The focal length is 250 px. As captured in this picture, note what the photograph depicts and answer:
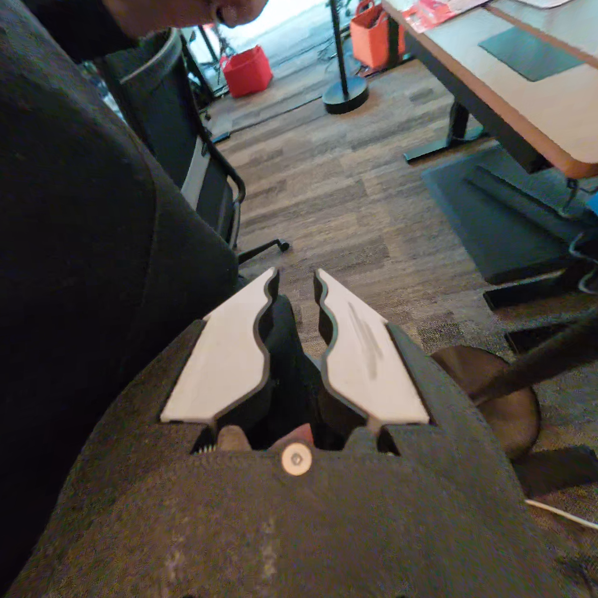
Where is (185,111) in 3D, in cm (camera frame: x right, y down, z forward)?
(-38.5, -63.6, 85.3)

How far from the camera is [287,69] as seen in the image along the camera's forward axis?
2.78 m

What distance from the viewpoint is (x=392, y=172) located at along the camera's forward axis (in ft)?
5.11

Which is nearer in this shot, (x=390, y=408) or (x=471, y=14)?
(x=390, y=408)

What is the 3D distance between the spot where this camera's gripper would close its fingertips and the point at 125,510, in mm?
124

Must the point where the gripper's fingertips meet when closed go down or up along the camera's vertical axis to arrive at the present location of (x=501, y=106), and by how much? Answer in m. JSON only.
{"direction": "up", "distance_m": 0.408}

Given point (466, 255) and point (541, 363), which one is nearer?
point (541, 363)

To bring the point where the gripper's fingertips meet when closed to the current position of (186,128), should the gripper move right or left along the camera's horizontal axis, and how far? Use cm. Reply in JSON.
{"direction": "left", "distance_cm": 38.5}

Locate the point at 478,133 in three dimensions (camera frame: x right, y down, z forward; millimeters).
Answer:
(1035, -951, 1444)

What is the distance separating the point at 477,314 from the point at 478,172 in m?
0.81

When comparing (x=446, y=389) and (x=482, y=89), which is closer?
(x=446, y=389)

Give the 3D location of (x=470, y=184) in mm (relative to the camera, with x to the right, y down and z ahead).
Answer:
(903, -603, 1321)

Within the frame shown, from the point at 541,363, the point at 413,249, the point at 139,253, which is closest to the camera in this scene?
the point at 139,253

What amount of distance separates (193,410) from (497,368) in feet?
3.54

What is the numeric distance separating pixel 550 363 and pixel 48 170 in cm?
60.7

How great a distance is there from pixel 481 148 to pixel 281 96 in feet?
6.65

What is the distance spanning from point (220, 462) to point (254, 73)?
3480mm

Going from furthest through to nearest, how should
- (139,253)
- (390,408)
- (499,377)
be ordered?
(499,377) → (139,253) → (390,408)

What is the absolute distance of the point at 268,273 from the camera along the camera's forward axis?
12.6 centimetres

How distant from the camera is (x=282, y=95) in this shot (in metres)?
2.53

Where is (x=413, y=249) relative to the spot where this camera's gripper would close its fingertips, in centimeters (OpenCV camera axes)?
(57.8, -23.6, 111.2)

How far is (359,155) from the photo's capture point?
1733mm

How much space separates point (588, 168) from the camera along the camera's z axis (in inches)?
16.46

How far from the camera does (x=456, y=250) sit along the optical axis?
3.903ft

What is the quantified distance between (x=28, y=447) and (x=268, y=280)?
0.14 metres

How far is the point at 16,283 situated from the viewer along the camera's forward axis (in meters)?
0.11

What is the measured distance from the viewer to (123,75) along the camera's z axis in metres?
0.53
